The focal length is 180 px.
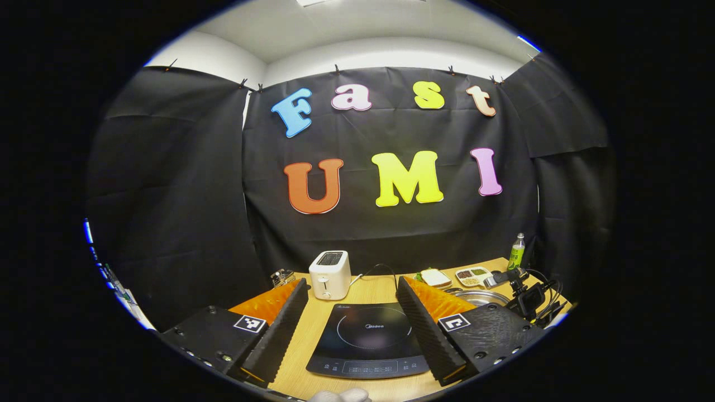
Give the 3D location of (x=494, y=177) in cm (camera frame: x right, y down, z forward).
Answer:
(75.1, -16.9, 74.2)

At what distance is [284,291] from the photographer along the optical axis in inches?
4.51

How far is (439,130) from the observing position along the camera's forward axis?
783mm

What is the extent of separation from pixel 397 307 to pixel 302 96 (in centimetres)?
119.3

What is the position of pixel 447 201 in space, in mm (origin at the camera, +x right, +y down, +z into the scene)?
(452, -20, 797)

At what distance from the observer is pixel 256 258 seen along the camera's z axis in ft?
2.721

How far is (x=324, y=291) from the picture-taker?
0.550 meters

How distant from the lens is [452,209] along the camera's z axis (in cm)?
79.5

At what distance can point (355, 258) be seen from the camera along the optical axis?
2.795 ft

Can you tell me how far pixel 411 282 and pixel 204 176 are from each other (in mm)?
890

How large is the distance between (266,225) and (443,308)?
958mm

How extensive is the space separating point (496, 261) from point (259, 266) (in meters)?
1.253

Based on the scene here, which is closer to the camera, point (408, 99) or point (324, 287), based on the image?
point (324, 287)

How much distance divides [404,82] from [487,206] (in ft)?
2.962

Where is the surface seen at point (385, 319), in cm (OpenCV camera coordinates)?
(8.3, 36.0, 39.6)

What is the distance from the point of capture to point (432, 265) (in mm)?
825

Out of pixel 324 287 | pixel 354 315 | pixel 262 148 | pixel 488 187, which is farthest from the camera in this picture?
pixel 262 148

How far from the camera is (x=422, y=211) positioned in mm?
817

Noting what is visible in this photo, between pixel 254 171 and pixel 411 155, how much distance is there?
82.5 cm

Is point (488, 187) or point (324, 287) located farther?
point (488, 187)

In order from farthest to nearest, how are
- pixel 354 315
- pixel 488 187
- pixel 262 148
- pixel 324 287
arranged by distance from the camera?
pixel 262 148
pixel 488 187
pixel 324 287
pixel 354 315

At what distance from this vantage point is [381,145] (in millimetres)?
821

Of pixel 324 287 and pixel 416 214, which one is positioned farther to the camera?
pixel 416 214
